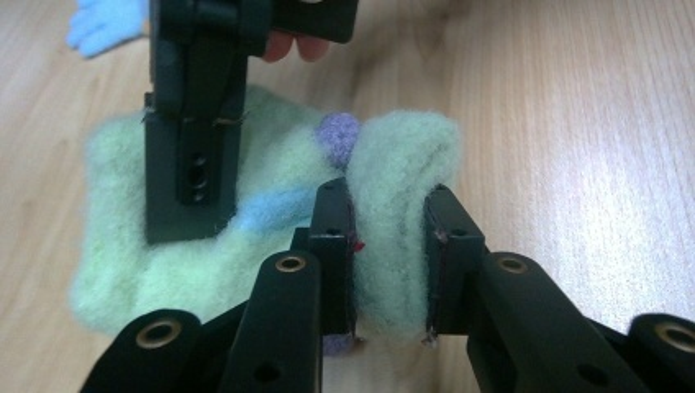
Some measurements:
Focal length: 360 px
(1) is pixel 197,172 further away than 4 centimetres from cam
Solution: Yes
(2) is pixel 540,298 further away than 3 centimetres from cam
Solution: Yes
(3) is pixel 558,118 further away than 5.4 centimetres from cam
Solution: Yes
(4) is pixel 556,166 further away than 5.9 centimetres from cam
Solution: Yes
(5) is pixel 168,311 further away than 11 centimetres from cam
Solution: No
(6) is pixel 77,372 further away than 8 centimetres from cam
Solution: Yes
